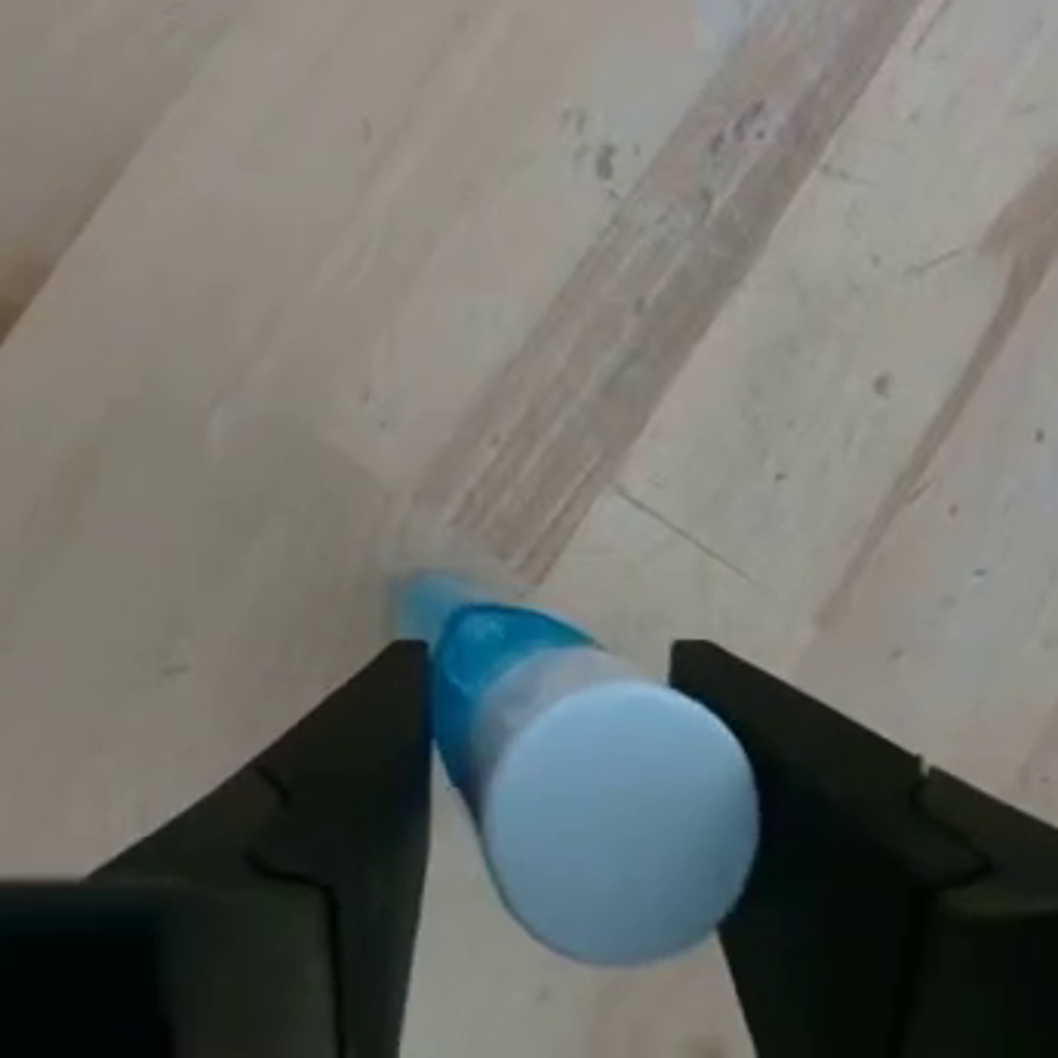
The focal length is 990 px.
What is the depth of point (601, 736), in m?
0.076
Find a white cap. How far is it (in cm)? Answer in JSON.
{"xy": [622, 782], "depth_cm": 7.6}
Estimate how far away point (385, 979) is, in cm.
7.6
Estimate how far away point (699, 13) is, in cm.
17.2
